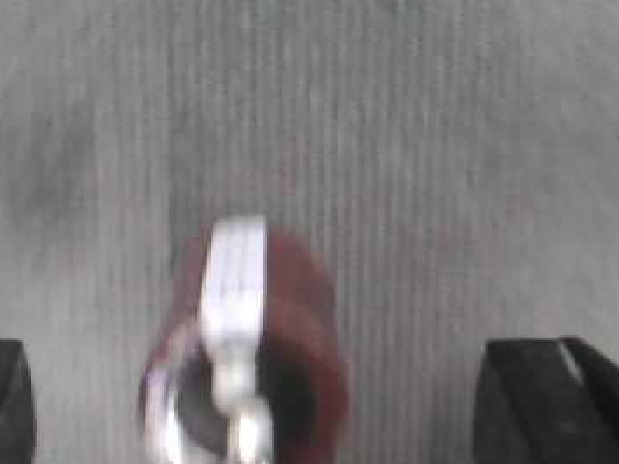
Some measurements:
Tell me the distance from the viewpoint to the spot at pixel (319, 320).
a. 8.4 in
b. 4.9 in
b. 4.9 in
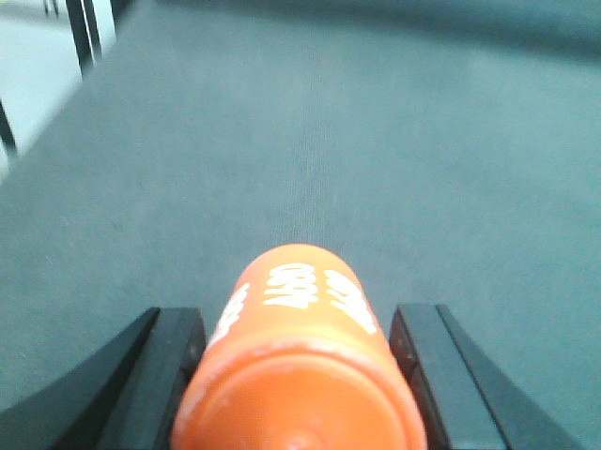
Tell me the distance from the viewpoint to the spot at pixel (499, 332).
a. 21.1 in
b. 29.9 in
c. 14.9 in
c. 14.9 in
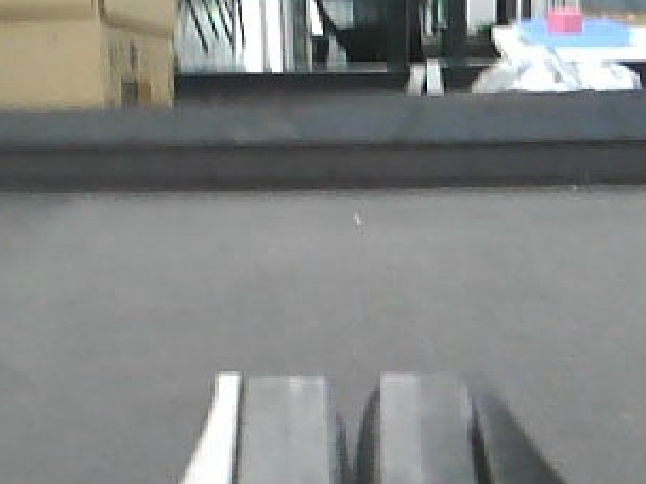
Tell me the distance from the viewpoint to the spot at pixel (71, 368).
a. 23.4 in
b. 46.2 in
a. 23.4 in
